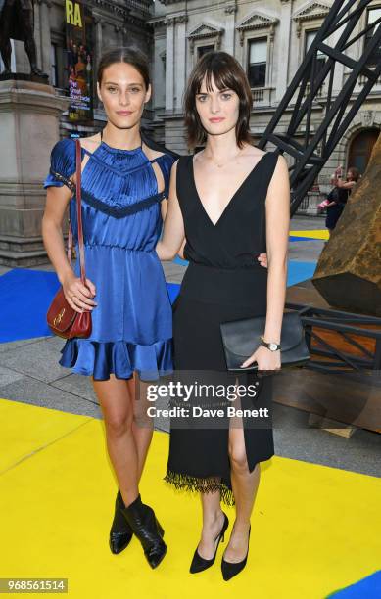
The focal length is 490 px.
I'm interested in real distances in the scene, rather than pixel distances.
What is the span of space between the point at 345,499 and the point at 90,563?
4.07ft

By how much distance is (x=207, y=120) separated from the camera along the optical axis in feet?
5.70

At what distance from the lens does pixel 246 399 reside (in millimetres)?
1809

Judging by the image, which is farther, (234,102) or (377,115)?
(377,115)

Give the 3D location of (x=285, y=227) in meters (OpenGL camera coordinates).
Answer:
(0.33, 0.25, -1.69)

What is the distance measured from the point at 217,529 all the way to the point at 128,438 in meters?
0.54

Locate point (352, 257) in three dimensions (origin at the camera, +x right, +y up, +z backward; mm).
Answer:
(1231, 317, -3721)

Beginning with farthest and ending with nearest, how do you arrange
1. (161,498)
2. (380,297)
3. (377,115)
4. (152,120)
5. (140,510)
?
(152,120) > (377,115) > (380,297) > (161,498) > (140,510)

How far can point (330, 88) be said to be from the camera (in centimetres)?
532

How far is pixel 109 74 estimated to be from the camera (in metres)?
1.79

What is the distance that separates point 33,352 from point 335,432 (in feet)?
8.74

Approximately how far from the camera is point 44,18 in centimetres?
2558

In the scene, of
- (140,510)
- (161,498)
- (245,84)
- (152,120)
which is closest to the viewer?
(245,84)

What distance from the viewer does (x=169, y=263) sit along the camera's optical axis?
938cm

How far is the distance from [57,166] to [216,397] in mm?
1060

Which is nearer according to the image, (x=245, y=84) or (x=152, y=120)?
(x=245, y=84)

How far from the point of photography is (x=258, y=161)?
172 cm

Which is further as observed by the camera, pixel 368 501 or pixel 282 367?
pixel 368 501

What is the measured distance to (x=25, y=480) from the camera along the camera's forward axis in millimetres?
2510

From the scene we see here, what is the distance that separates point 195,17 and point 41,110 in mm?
22254

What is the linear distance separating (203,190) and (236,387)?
0.74m

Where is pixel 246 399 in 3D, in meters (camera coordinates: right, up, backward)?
(0.21, -0.37, -1.81)

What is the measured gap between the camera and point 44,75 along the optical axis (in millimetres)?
8312
